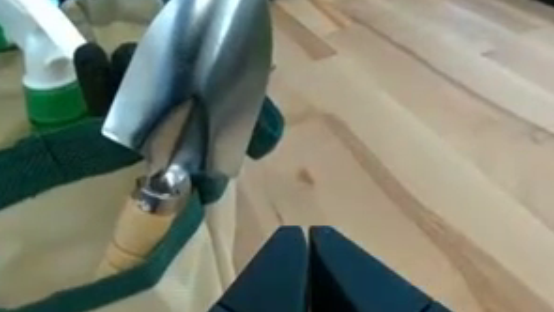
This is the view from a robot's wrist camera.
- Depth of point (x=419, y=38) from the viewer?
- 54.6 centimeters
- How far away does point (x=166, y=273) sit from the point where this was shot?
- 18.9 centimeters
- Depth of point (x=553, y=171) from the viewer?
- 35.4 centimeters
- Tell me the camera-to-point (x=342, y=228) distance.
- 35.1 centimeters
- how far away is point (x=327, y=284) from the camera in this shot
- 8.7 centimeters
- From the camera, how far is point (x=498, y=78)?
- 45.6 centimeters
